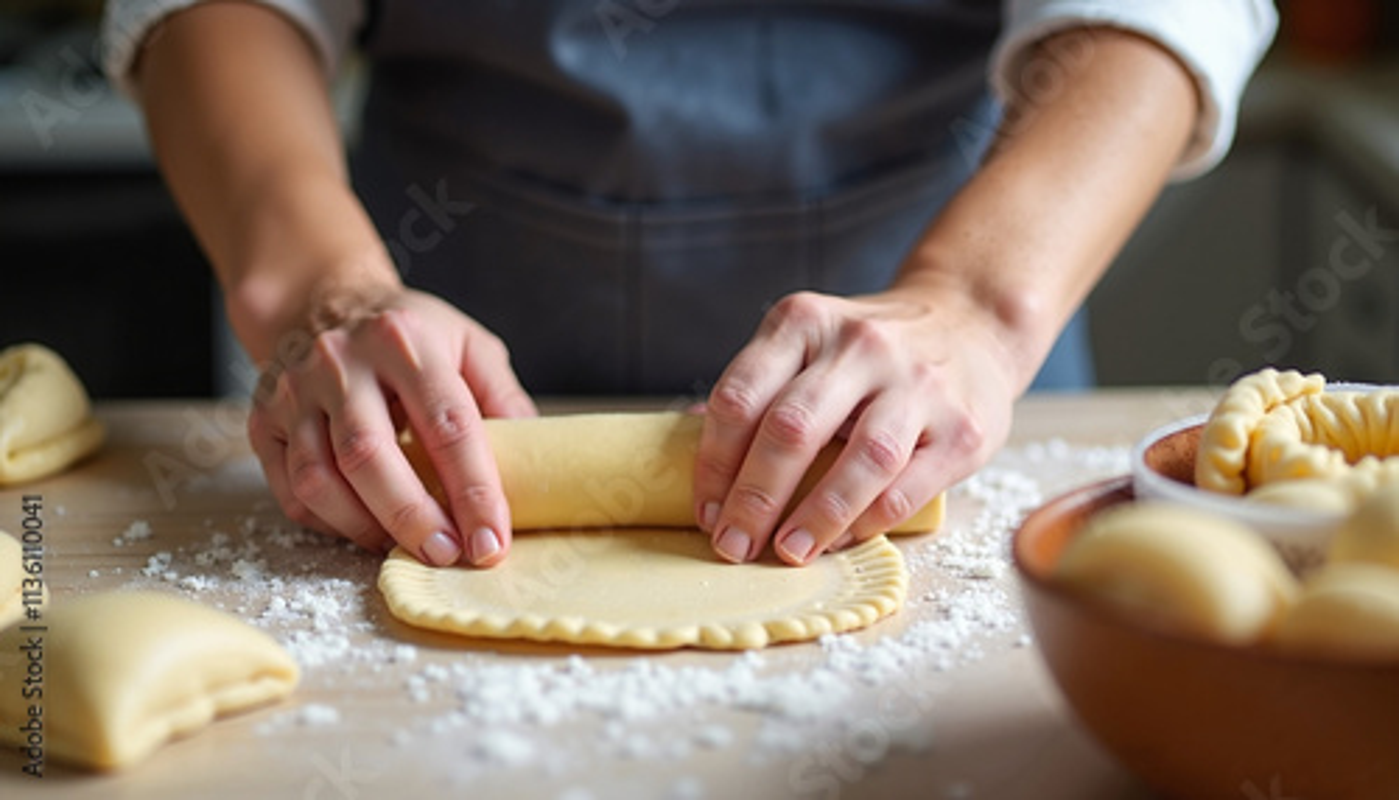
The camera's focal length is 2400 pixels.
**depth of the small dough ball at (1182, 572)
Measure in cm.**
74.5

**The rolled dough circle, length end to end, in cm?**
21.1

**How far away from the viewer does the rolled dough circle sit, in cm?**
97.9

